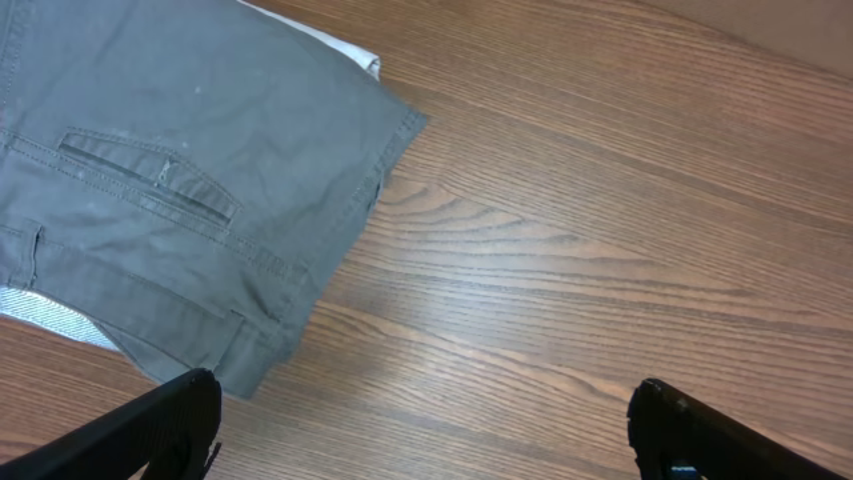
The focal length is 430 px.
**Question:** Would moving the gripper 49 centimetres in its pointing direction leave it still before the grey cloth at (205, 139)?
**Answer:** nope

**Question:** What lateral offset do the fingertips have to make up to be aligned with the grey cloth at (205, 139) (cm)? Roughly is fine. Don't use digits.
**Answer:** sixteen centimetres left

